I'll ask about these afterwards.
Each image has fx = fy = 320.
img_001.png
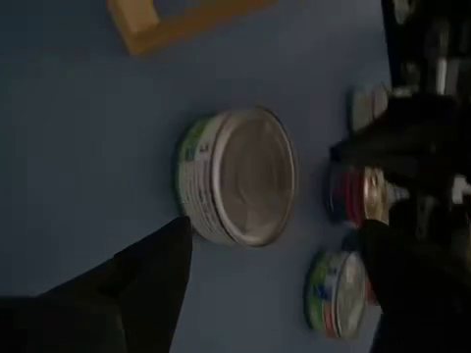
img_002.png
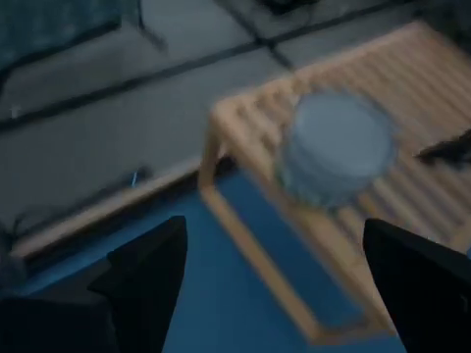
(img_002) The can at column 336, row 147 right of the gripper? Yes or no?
Yes

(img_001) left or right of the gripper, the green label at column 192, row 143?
It's left for the green label at column 192, row 143.

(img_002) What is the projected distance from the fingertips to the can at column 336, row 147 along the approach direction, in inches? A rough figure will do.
It's 5 inches.

